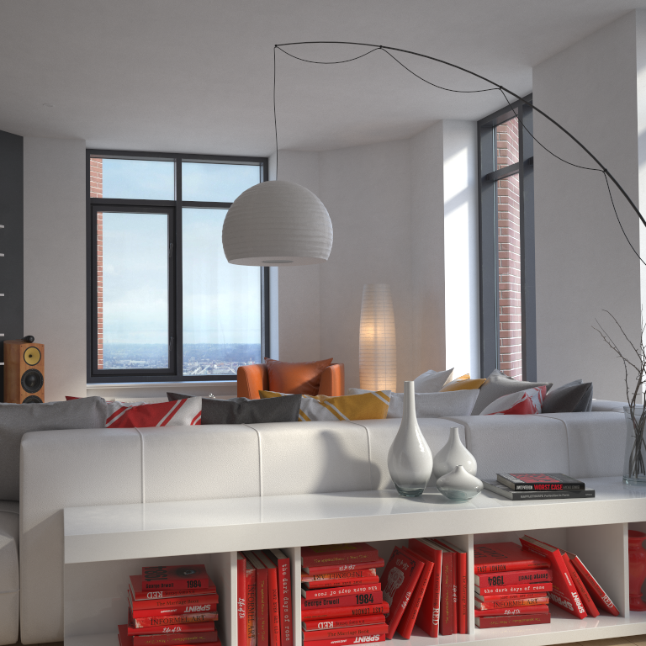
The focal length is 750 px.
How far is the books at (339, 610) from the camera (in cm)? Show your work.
Endpoints: (301, 615), (389, 607)
Physical span ≈ 29.5 cm
Span in the image = √((389 - 301)² + (615 - 607)²) = 88 px
Distance = focal length × physical span / span in the image = 750 × 29.5 / 88 = 251.4 cm
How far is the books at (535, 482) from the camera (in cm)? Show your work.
Endpoints: (497, 481), (582, 481)
Physical span ≈ 29.8 cm
Span in the image = 582 - 497 = 85 px
Distance = focal length × physical span / span in the image = 750 × 29.8 / 85 = 262.9 cm
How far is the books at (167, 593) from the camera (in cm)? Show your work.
Endpoints: (129, 587), (215, 587)
Physical span ≈ 27.6 cm
Span in the image = 215 - 129 = 86 px
Distance = focal length × physical span / span in the image = 750 × 27.6 / 86 = 240.7 cm
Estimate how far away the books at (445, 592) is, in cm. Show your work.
Endpoints: (435, 539), (451, 634)
Physical span ≈ 32.9 cm
Span in the image = √((451 - 435)² + (634 - 539)²) = 96 px
Distance = focal length × physical span / span in the image = 750 × 32.9 / 96 = 257.0 cm
